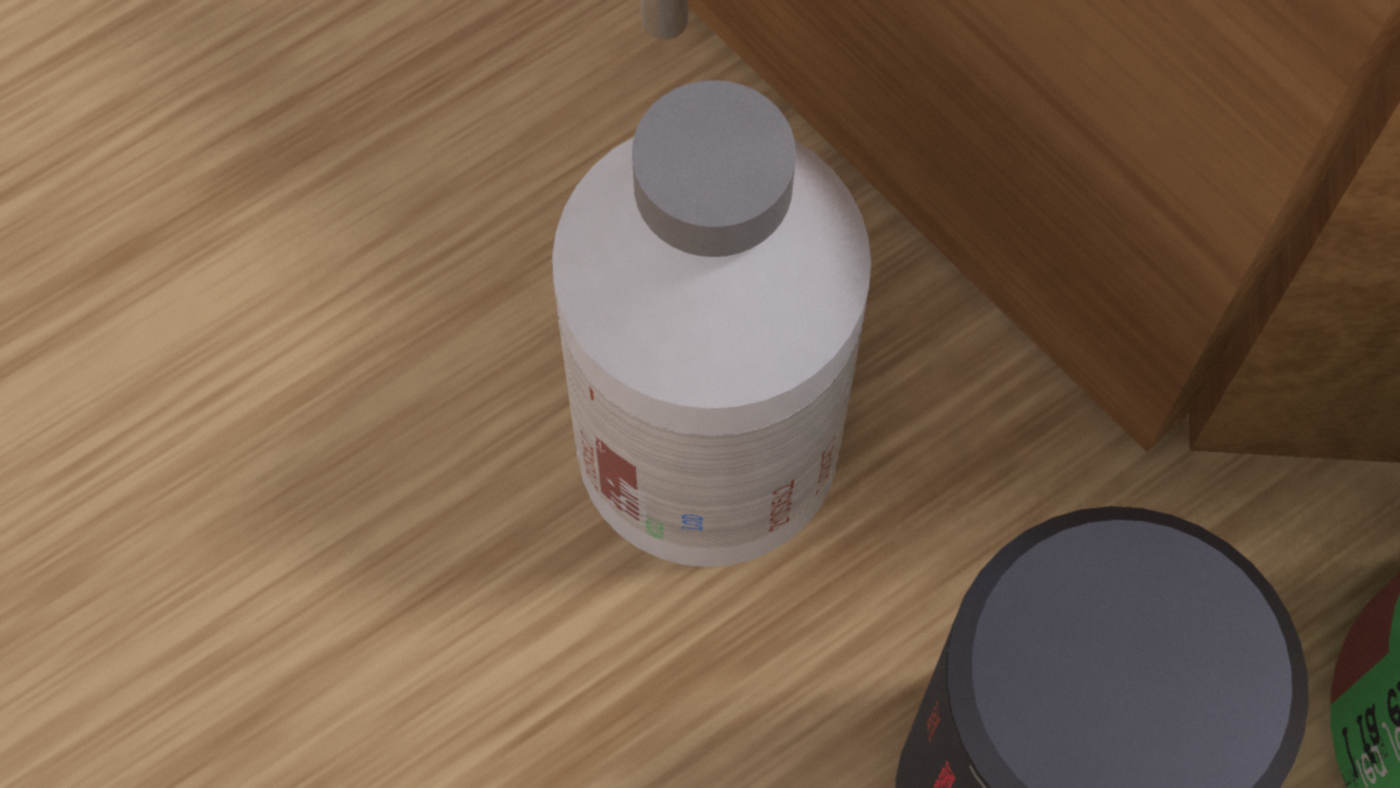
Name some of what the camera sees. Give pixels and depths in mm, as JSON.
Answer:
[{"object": "bottle", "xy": [710, 326], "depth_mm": 434}]

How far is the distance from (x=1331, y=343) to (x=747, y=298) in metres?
0.140

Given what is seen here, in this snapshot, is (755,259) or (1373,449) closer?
(755,259)

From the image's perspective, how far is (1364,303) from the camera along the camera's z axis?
0.470 m

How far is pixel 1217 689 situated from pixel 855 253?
11.1 cm

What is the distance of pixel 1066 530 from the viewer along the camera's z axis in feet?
1.380

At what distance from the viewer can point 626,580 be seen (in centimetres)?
54.4

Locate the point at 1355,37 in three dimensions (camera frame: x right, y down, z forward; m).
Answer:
(0.108, -0.059, 0.373)

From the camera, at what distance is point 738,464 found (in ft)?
1.568

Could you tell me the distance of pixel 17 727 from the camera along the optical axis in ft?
1.739

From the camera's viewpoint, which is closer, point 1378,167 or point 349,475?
point 1378,167

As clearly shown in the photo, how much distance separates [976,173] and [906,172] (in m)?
0.035

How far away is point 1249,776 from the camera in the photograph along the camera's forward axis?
0.404 meters

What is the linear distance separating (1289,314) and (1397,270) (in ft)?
0.095

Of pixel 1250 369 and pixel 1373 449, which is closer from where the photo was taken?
pixel 1250 369

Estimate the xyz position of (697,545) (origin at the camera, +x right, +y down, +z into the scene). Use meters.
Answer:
(-0.001, 0.035, 0.529)

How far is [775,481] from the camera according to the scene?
497mm

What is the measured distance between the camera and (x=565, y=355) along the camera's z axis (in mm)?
479
